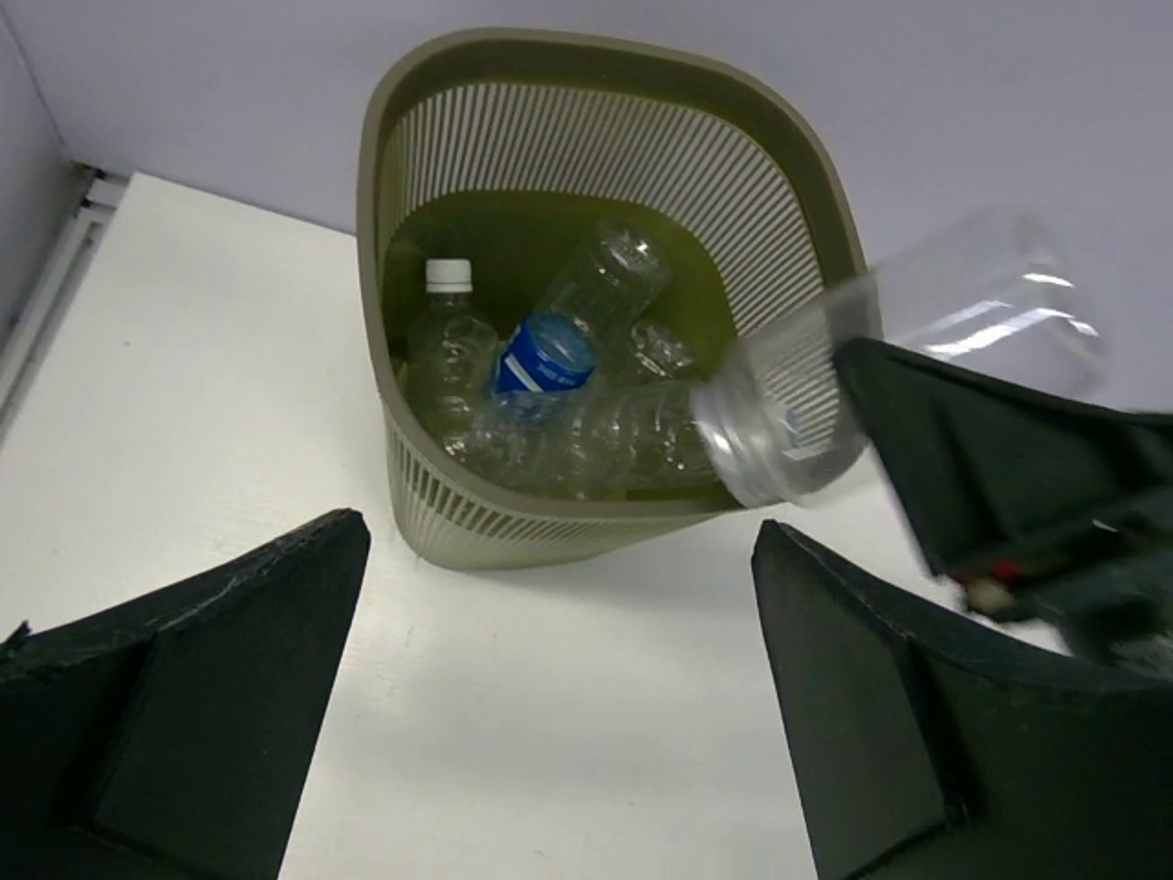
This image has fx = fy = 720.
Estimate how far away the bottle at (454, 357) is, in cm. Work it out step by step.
True size ~ 6.1 cm
Opposite edges: (407, 346), (491, 367)
Size in the image = sqrt((491 - 407)**2 + (367 - 346)**2) = 87 px
Depth = focal length * true size / size in the image = 720 * 6.1 / 87 = 50.5 cm
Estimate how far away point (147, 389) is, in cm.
54.0
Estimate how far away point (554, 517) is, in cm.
29.5
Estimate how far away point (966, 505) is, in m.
0.208
